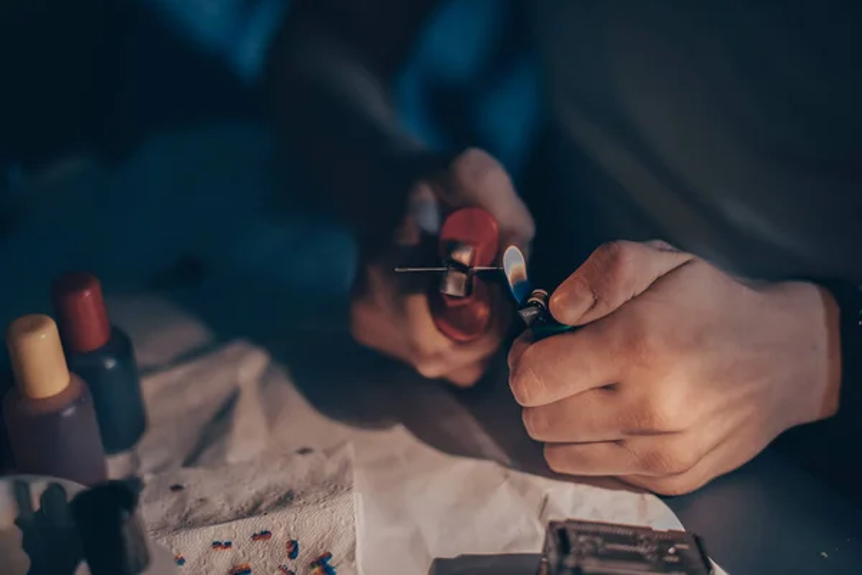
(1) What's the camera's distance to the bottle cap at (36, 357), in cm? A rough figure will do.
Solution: 44 centimeters
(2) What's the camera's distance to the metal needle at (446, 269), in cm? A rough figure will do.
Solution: 46 centimeters
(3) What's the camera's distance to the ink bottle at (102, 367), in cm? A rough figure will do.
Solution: 48 centimeters
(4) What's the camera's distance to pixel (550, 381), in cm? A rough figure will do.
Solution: 45 centimeters
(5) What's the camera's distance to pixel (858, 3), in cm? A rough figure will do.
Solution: 46 centimeters
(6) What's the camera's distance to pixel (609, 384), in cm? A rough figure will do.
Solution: 46 centimeters
